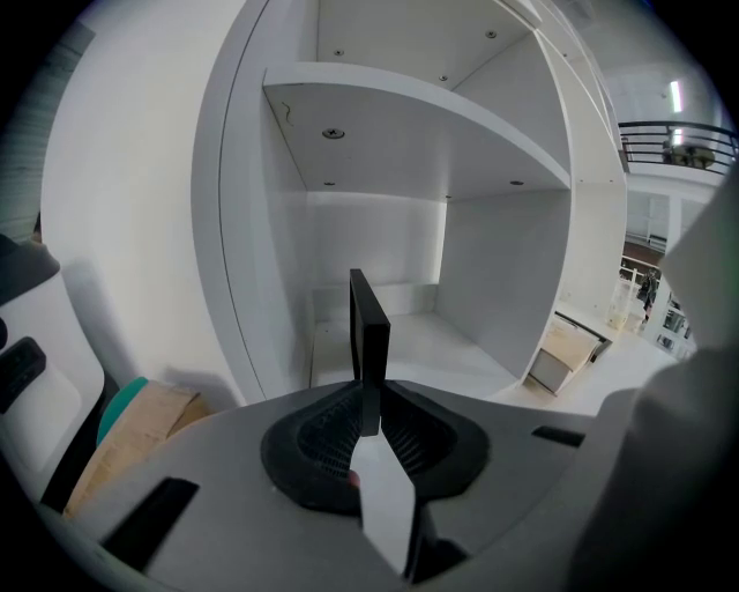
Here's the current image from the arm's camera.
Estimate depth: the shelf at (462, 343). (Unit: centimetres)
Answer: About 26.2 centimetres.
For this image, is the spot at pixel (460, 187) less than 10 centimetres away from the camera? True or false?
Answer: false
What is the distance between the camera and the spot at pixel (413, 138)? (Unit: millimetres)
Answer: About 95 millimetres from the camera.
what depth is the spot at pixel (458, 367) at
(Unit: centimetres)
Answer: Somewhere near 21.2 centimetres.
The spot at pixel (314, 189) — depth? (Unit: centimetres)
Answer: 23.1 centimetres.
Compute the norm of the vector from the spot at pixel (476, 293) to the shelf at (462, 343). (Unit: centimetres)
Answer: Just about 8.6 centimetres.
